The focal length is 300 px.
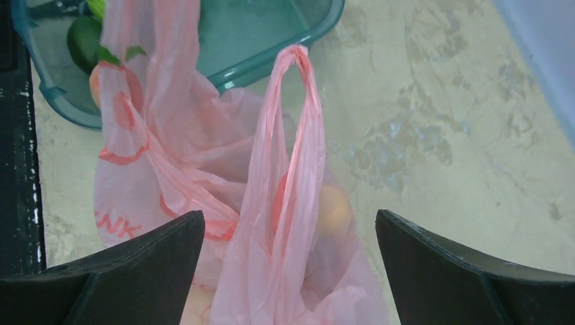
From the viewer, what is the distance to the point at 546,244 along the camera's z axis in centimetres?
37.6

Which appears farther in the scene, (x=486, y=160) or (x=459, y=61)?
(x=459, y=61)

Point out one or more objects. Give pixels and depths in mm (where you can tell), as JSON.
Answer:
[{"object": "orange fruit", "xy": [335, 210], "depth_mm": 373}, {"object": "upright loop handle", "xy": [296, 135]}]

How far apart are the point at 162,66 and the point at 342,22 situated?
0.355m

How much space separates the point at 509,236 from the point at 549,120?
19.0 cm

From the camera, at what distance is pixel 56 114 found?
38.5 cm

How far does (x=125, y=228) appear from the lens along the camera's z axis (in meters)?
0.209

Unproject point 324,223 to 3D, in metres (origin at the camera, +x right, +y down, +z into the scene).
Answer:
(0.039, 0.072, 0.368)

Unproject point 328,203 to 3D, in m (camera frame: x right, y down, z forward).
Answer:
(0.045, 0.047, 0.375)

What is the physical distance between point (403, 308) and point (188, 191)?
16.0 centimetres

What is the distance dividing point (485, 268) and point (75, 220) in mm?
420

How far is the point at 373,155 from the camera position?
0.395 meters

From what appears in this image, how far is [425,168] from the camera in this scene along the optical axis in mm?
394

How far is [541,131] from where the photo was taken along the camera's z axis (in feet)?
1.372

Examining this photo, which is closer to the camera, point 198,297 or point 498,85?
point 198,297

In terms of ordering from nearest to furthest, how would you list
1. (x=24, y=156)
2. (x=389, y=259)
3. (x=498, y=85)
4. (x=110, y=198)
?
(x=389, y=259), (x=110, y=198), (x=24, y=156), (x=498, y=85)

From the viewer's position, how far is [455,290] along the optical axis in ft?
0.247

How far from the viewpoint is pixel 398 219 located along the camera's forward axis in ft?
0.414
